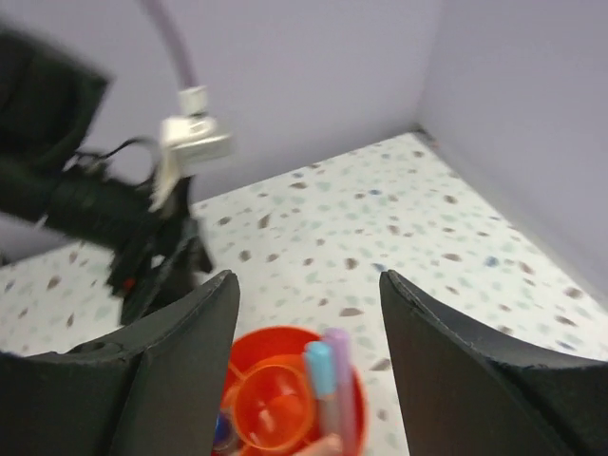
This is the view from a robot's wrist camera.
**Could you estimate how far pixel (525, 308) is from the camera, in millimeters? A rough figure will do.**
461

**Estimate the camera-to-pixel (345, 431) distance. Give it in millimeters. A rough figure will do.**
293

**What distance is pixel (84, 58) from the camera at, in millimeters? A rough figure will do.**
422

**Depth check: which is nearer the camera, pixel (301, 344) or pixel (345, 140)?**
pixel (301, 344)

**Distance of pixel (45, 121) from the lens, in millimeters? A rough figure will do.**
228

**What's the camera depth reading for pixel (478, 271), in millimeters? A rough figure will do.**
497

